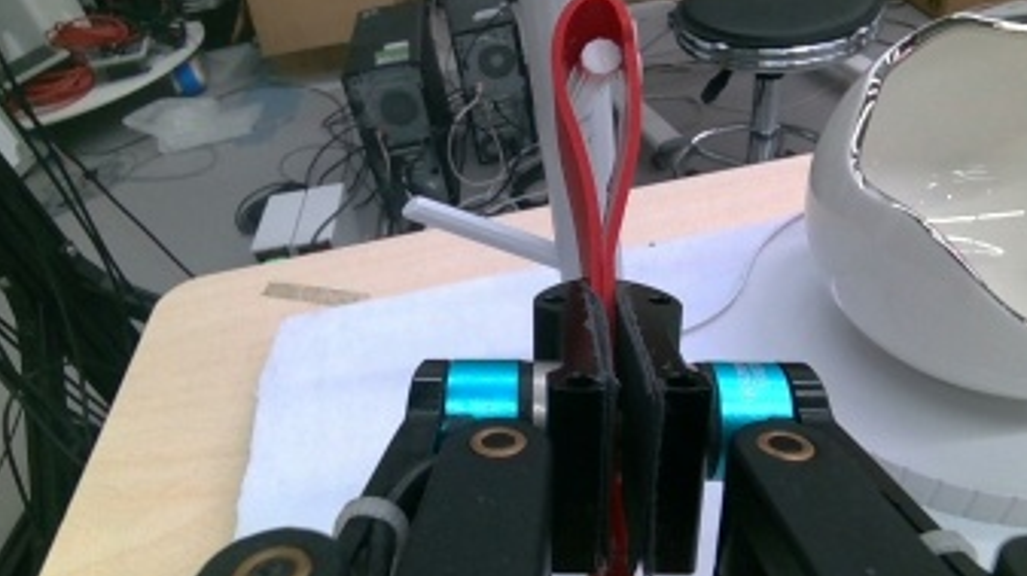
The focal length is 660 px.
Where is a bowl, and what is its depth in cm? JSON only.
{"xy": [995, 196], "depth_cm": 25.4}
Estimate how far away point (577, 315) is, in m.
0.095
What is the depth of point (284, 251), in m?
1.276
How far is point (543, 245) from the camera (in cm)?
20.1
